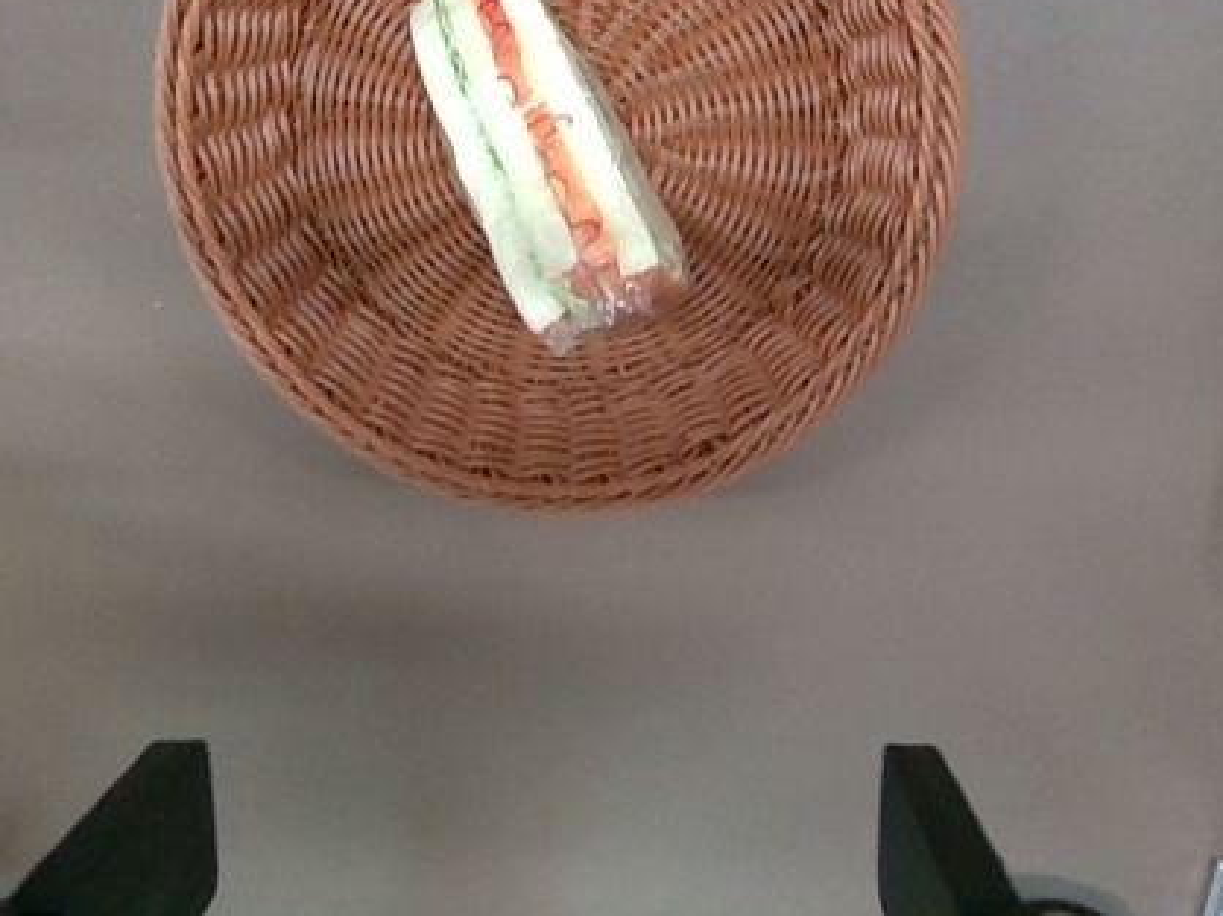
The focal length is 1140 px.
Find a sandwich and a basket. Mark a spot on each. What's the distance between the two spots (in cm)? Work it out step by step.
Sandwich: pixel (548, 150), depth ≈ 36.9 cm
Basket: pixel (285, 305), depth ≈ 44.9 cm
Gap across the image ≈ 11.9 cm
Depth gap = 44.9 - 36.9 = 8.0 cm
Distance = √(gap across the image² + depth gap²) = √(11.9² + 8.0²) = 14.3 cm
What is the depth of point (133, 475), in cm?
51.7
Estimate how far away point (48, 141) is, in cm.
46.7
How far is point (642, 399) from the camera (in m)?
0.482
